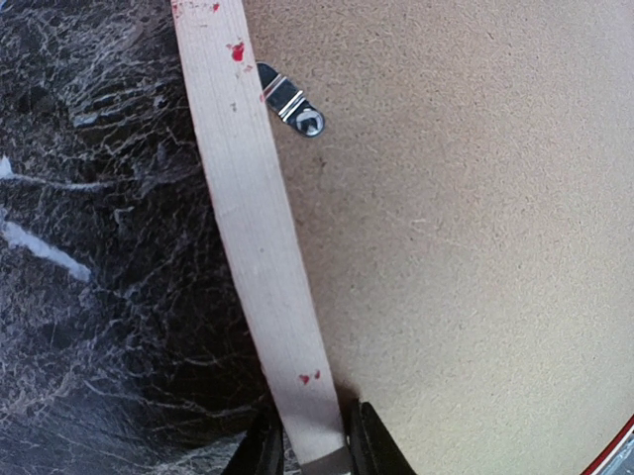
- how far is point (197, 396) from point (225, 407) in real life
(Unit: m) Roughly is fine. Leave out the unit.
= 0.01
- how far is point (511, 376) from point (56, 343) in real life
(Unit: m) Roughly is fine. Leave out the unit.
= 0.17
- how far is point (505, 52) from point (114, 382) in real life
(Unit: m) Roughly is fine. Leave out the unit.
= 0.17
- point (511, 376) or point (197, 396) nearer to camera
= point (197, 396)
